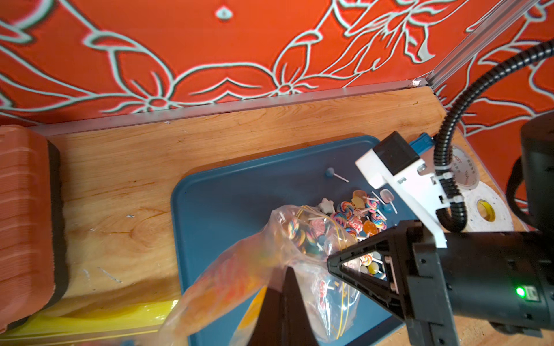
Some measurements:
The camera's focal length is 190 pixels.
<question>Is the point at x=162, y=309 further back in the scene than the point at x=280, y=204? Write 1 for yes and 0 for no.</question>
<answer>0</answer>
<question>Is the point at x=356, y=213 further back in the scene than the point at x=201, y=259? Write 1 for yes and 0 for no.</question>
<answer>1</answer>
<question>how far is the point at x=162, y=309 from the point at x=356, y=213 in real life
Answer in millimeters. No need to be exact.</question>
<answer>285mm</answer>
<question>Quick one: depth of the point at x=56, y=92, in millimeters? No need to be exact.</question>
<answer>258mm</answer>
